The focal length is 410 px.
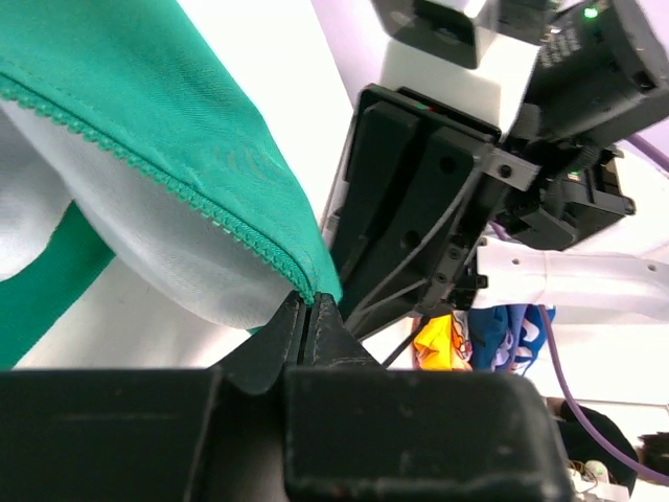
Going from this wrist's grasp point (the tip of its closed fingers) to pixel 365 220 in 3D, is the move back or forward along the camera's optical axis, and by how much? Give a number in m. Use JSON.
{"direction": "forward", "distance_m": 0.028}

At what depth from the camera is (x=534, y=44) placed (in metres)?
0.148

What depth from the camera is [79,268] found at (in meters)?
0.197

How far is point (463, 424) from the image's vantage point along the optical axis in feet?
0.103

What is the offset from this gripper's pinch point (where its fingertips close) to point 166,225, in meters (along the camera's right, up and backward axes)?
(-0.061, 0.029, -0.020)

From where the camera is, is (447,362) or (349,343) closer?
(349,343)

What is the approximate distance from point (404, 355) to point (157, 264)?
609mm

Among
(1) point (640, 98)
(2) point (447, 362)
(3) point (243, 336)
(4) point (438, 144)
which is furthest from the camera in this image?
(2) point (447, 362)

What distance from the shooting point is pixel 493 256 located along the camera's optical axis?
414 mm

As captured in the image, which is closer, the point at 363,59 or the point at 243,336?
the point at 243,336

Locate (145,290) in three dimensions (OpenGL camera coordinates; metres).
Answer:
(-0.104, -0.020, -0.235)

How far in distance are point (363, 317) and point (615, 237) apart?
22.0 cm

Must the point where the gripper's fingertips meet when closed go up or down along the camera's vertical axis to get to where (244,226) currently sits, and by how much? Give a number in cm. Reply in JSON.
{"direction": "up", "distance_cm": 2.5}

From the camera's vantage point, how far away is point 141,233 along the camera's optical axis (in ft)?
0.559

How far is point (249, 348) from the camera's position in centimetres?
9.2

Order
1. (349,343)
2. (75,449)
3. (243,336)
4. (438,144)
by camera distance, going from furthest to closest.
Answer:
1. (243,336)
2. (438,144)
3. (349,343)
4. (75,449)

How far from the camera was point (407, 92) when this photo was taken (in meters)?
0.174

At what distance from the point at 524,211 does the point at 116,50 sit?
0.225 meters

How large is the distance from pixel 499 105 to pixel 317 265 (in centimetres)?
9.6

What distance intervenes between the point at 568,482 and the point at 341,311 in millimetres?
153

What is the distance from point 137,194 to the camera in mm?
164

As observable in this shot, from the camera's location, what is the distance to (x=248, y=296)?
0.173 meters

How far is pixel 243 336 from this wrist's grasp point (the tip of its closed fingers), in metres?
0.180

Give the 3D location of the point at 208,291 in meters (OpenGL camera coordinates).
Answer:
(-0.051, -0.016, -0.178)

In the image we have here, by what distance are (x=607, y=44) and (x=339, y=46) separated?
0.432m

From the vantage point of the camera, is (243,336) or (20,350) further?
(243,336)

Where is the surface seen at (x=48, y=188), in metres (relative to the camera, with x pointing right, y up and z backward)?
(-0.121, 0.029, -0.176)
